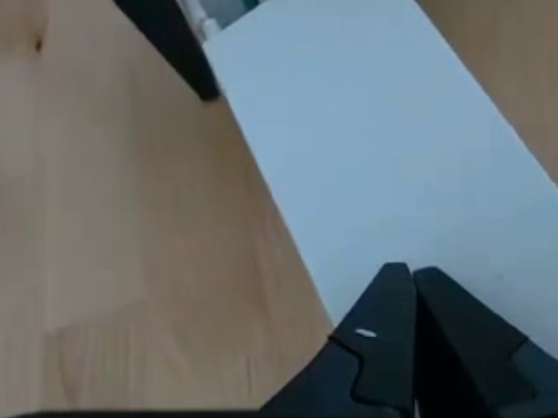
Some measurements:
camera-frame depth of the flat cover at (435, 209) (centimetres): 11
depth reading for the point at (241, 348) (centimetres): 15
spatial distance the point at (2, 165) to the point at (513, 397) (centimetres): 18
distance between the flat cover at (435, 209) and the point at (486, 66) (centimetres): 5
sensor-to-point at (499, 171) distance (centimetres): 10
